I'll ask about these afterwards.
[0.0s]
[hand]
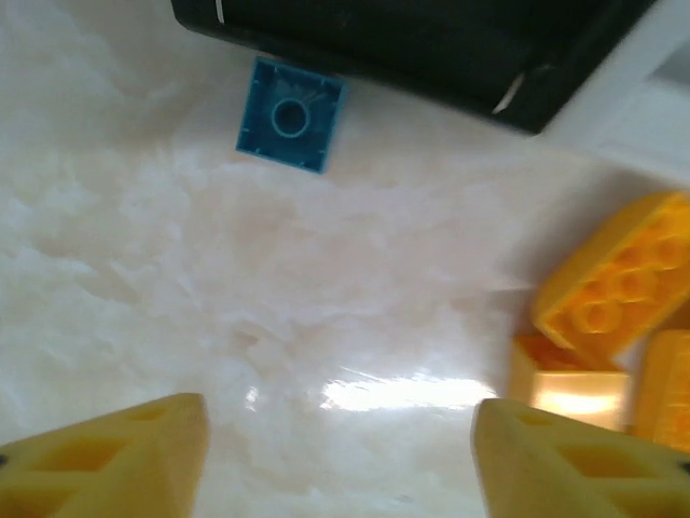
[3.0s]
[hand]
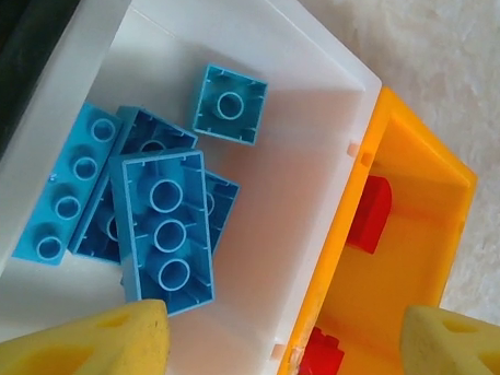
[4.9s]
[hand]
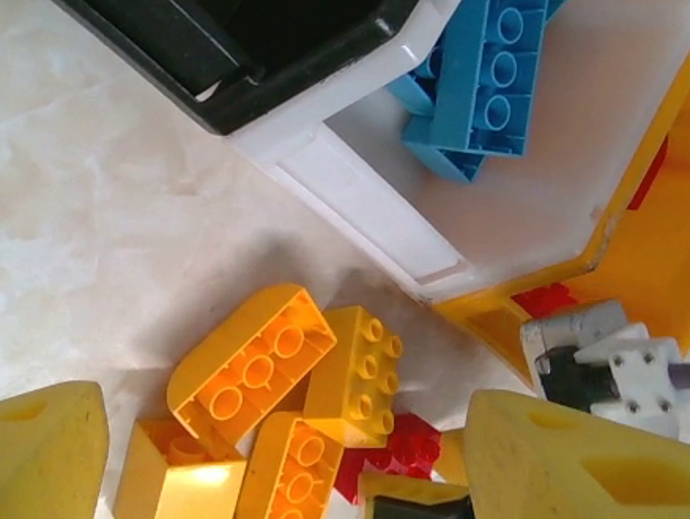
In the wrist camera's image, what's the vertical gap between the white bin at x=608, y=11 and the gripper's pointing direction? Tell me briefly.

Shift 2.5 cm up to line up.

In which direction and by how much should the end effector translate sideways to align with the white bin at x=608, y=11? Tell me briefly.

Just about 13.8 cm right.

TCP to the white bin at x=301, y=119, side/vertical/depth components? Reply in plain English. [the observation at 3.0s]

0.7 cm right, 0.6 cm up and 11.4 cm forward, relative to the hand.

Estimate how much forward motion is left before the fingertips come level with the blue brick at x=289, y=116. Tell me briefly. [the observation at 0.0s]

Roughly 8.4 cm ahead of the tips.

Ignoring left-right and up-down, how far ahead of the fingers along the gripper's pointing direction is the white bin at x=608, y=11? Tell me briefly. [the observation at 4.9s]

20.2 cm from the fingertips.

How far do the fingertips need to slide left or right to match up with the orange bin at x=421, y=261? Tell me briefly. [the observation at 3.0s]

Estimate: 8.2 cm right.

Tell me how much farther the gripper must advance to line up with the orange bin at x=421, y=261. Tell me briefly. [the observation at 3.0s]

I'd say 14.0 cm.

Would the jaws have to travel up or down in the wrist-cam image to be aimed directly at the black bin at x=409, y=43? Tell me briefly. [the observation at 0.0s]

Up.

